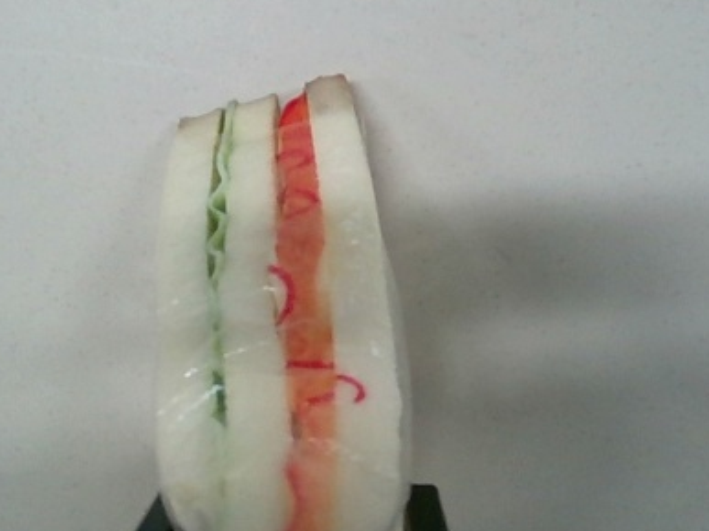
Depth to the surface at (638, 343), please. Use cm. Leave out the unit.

20.3

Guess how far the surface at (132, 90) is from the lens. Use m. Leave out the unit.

0.191

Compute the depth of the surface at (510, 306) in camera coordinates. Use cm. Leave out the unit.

20.1

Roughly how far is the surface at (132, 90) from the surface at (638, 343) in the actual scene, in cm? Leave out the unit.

15.7

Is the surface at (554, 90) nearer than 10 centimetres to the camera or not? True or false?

False

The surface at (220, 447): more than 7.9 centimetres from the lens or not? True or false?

True

